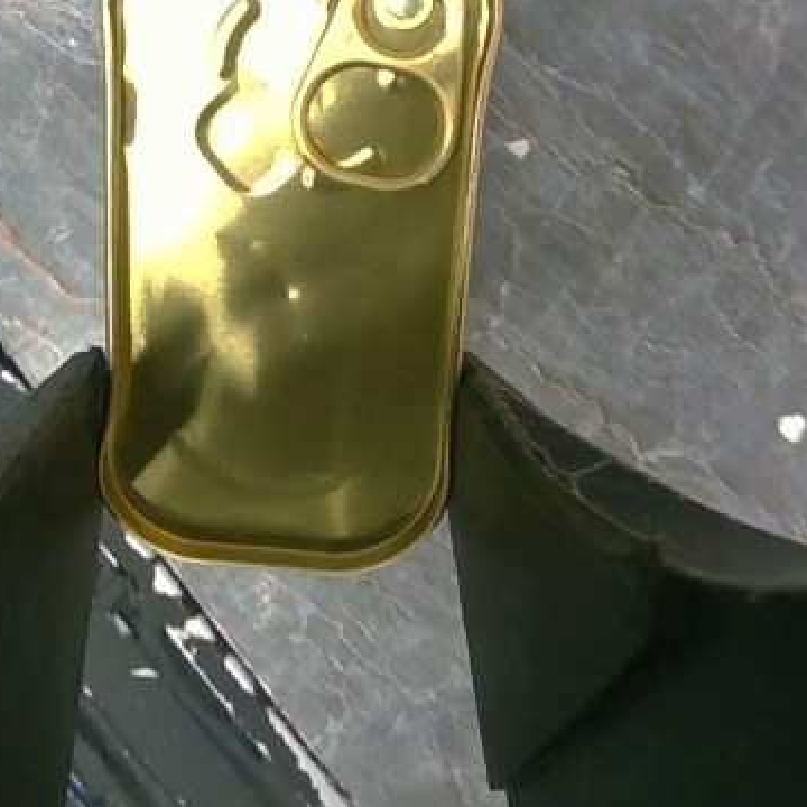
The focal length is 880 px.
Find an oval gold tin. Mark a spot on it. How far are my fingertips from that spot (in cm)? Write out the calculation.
Where the fingertips would meet: at (278, 382), depth ~ 14.9 cm
Oval gold tin: at (301, 34), depth ~ 11.8 cm
Forward = object depth - fingertip depth = 11.8 - 14.9 = -3.1 cm
Right of the fingertips ~ 0.3 cm
Down from the fingertips ~ -5.0 cm
Total distance = sqrt(forward**2 + right**2 + down**2) = sqrt((-3.1)**2 + 0.3**2 + (-5.0)**2) = 5.9 cm
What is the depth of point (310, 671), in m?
0.231
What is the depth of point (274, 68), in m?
0.119
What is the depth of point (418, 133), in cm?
12.1
